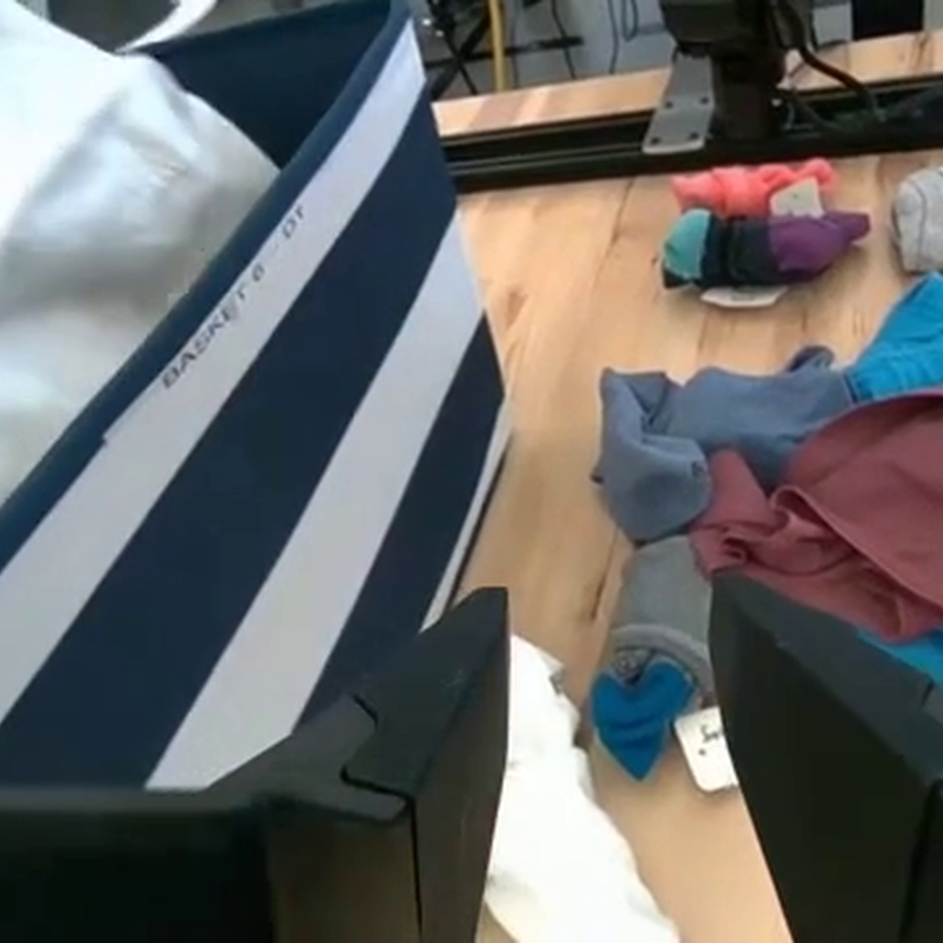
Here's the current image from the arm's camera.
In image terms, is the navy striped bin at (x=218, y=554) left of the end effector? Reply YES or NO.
YES.
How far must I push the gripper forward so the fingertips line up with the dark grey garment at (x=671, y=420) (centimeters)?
It's 35.9 cm.
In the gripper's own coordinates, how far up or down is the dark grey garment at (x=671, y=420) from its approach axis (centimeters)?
It's 7.5 cm down in the gripper's frame.
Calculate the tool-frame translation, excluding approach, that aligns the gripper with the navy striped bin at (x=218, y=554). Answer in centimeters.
You'd move 11.7 cm left and 6.7 cm down.
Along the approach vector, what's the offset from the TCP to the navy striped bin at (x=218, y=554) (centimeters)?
Estimated 16.6 cm.
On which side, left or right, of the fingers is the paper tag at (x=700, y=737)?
That's right.
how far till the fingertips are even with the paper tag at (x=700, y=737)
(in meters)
0.227 m more.
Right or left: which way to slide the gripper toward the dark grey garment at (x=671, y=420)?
Right!
